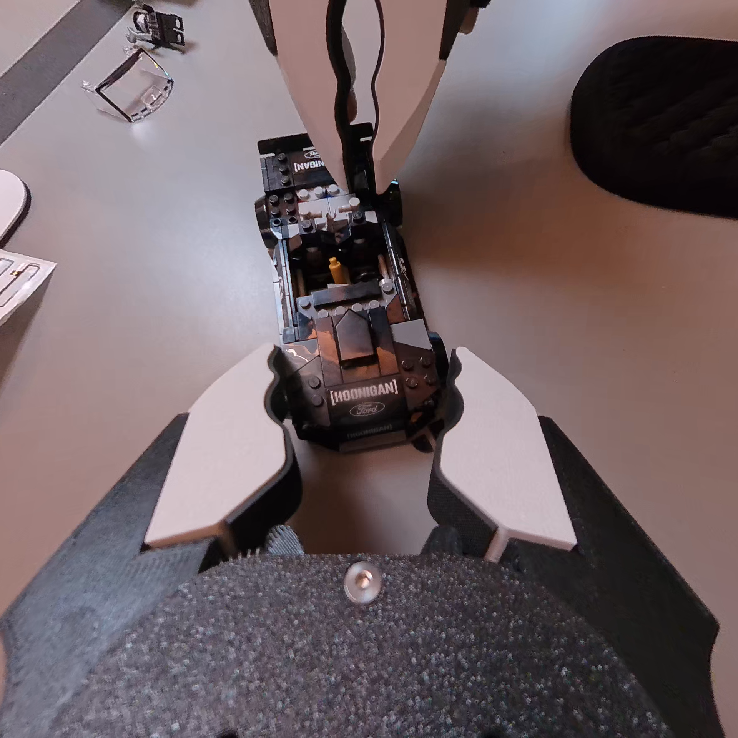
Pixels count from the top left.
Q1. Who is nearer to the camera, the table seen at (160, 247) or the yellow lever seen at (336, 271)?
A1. yellow lever

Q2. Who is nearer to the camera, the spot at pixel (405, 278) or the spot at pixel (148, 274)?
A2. spot at pixel (405, 278)

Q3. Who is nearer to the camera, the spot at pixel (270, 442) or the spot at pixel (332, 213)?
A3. spot at pixel (270, 442)

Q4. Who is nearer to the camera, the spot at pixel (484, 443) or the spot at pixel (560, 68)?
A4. spot at pixel (484, 443)

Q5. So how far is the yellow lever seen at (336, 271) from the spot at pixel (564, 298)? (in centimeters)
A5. 12.6

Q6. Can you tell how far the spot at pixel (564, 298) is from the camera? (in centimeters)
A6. 17.2

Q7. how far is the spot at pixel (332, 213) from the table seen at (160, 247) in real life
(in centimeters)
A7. 11.4

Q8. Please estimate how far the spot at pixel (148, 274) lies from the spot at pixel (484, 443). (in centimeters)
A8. 20.4

